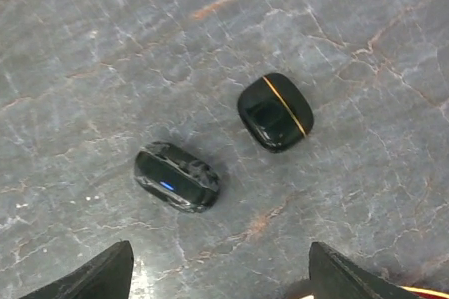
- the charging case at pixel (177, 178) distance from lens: 0.274 m.
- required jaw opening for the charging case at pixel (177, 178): 0.037 m.
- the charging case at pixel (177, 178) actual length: 0.065 m.
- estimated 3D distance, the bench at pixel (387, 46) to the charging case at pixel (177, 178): 0.180 m.
